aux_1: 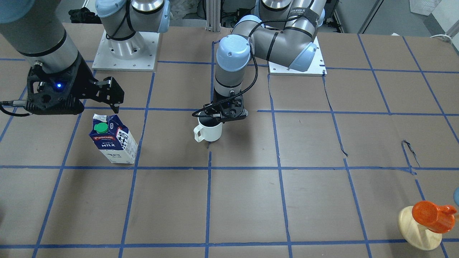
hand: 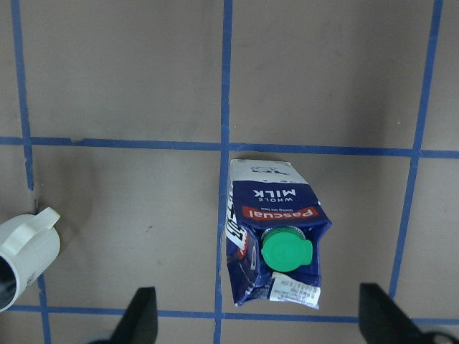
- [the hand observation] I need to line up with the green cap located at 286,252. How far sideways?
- 2.7 centimetres right
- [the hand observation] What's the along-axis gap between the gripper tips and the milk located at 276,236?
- 7.4 centimetres
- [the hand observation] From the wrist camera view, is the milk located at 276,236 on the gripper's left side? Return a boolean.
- false
